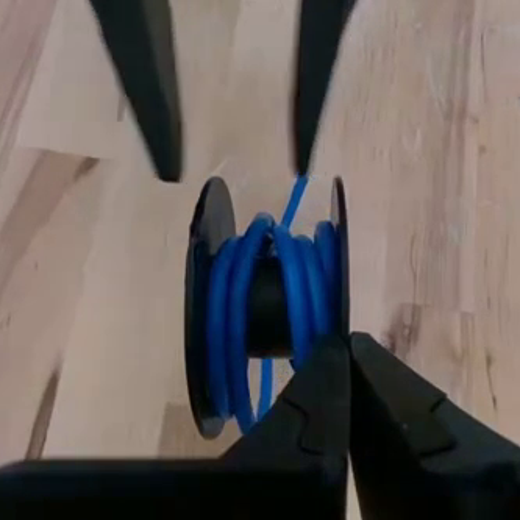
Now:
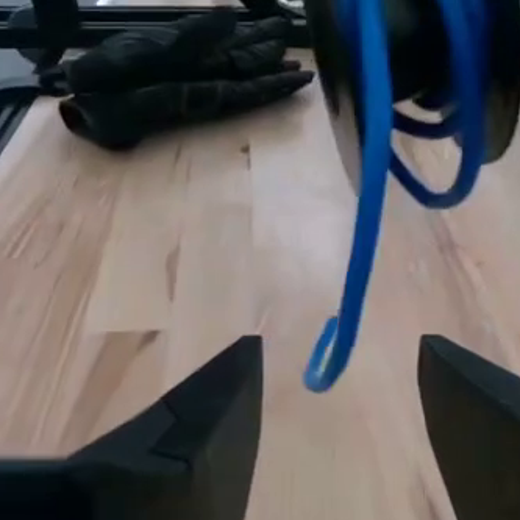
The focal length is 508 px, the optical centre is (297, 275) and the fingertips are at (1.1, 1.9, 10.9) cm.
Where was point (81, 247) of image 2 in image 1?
[19, 18]
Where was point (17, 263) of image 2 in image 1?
out of view
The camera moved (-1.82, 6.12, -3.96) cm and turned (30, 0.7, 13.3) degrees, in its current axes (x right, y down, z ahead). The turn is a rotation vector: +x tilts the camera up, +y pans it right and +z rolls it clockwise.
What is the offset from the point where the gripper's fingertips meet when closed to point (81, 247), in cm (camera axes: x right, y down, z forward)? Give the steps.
Match in image 1: (19, 18)
Lens distortion: small
Corrected for the turn = (19, 18) rotated by (-30, -0.7, -13.3) degrees = (15, 365)
Parallax in y = 365 - 247 = 118 px
Pixels from centre = 365 - 275 = 90 px
Depth = (focal length · move down - pixels from centre · move ahead) / parallax = (508 · 6.12 - 90 · (-3.96)) / 118 = (3108.96 - (-356.4)) / 118 = 3465.36 / 118 = 29.4 cm
Right of the camera = (x - centre x) · depth / focal length = (81 - 297) · 29.4 / 508 = -12.5 cm
Down from the camera = (y - centre y) · depth / focal length = (247 - 275) · 29.4 / 508 = -1.6 cm
Offset = (right, down, depth) - fingertips = (-12.5, -1.6, 29.4) - (1.1, 1.9, 10.9) = (-13.6, -3.5, 18.5) cm
Would the fingertips close on that exact spot? no
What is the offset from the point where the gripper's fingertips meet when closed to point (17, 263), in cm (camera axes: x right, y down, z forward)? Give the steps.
Match in image 1: out of view, so can't triangulate
Estimated depth ≈ 29.2 cm
Right of the camera = (x - centre x) · depth / focal length = (17 - 297) · 29.2 / 508 = -16.1 cm
Down from the camera = (y - centre y) · depth / focal length = (263 - 275) · 29.2 / 508 = -0.7 cm
Offset = (right, down, depth) - fingertips = (-16.1, -0.7, 29.2) - (1.1, 1.9, 10.9) = (-17.2, -2.6, 18.3) cm
Would the fingertips close on that exact spot? no
